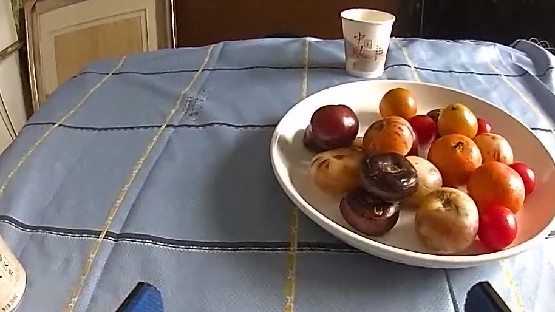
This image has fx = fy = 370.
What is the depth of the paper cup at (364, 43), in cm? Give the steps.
Physical span ~ 6.1 cm
Endpoints: (343, 43), (389, 43)
Span in pixels = 389 - 343 = 46 px
Depth = focal length * physical span / span in pixels = 370 * 6.1 / 46 = 49.1 cm
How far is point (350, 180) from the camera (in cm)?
27.4
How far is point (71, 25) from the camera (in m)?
1.087
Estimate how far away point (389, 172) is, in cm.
25.1
